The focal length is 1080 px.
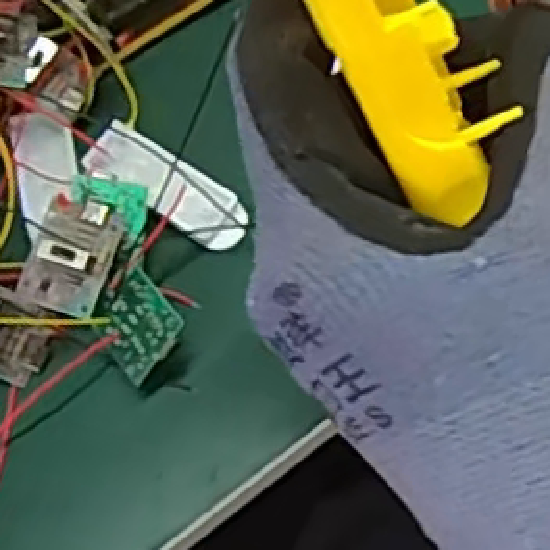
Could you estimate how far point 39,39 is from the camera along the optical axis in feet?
1.23

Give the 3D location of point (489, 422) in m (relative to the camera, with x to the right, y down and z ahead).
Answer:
(0.040, 0.027, 0.197)

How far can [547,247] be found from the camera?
198mm

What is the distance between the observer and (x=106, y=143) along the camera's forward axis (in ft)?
1.22

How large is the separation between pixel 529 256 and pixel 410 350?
0.093 ft

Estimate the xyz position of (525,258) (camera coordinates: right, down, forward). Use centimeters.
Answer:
(4.7, -0.3, 19.8)

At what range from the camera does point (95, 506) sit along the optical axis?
1.114 feet

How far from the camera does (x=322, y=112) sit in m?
0.21

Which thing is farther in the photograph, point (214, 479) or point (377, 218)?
point (214, 479)

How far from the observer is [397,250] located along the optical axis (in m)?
0.20

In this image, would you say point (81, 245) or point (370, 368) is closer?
point (370, 368)

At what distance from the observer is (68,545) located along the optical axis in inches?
13.19

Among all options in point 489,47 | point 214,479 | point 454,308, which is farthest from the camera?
point 214,479

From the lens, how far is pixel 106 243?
0.36m

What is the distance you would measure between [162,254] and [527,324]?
0.617ft

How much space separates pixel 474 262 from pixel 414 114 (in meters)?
0.03

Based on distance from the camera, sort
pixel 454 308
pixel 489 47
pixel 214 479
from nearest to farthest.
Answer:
pixel 454 308
pixel 489 47
pixel 214 479

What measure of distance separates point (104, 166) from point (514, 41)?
181 millimetres

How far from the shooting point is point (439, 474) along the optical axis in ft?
0.68

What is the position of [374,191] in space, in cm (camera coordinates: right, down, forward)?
(2.0, -1.6, 21.2)

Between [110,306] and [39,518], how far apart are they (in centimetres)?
6.9

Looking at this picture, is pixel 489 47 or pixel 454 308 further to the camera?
pixel 489 47
